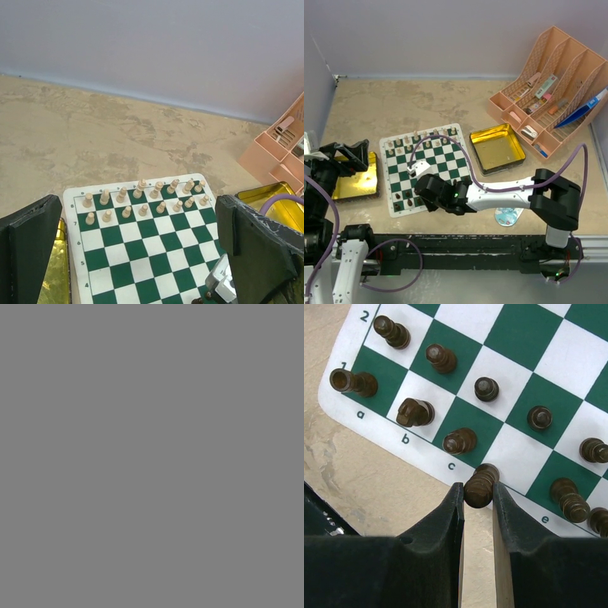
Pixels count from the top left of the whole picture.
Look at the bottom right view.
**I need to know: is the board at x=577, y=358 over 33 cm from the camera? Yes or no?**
no

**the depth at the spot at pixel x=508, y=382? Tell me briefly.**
Approximately 17.8 cm.

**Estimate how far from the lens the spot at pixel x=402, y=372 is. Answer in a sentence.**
It's roughly 19.3 cm from the lens.

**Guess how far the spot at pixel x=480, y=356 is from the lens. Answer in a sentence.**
The depth is 18.0 cm.

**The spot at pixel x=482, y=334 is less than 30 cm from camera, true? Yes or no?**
yes

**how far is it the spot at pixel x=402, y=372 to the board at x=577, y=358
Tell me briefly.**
About 11.5 cm, straight-line.

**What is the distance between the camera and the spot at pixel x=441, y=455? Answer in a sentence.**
The spot at pixel x=441, y=455 sits about 19.5 cm away.

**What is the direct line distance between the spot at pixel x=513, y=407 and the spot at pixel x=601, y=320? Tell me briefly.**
7.4 cm or so.

